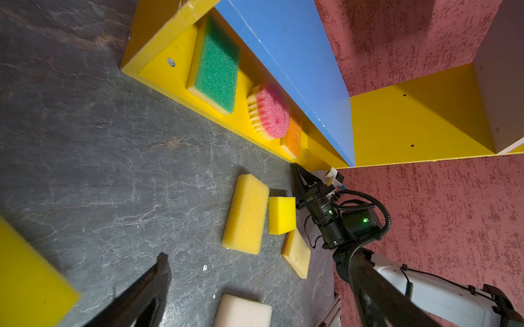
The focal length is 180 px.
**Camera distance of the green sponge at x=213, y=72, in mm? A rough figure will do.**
Somewhere near 257mm.

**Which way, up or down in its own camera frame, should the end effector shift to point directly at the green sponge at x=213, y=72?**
Shift up, then it points at the green sponge at x=213, y=72.

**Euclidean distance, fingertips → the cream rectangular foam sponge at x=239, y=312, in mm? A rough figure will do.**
Around 225mm to the cream rectangular foam sponge at x=239, y=312.

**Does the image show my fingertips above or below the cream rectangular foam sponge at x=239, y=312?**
In the image, the fingertips are above the cream rectangular foam sponge at x=239, y=312.

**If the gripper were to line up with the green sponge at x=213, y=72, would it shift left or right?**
Left, judging by the image.

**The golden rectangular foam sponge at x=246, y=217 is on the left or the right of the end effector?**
Pretty sure it's left.

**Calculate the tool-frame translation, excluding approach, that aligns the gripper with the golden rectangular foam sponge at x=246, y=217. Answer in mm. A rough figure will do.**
In the gripper's frame, pointing the fingers straight at the golden rectangular foam sponge at x=246, y=217 calls for a shift of 18mm to the left and 116mm down.

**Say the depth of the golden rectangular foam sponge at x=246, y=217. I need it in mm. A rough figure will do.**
The depth is 293mm.

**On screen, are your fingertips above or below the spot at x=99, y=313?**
In the photo, the fingertips are above the spot at x=99, y=313.

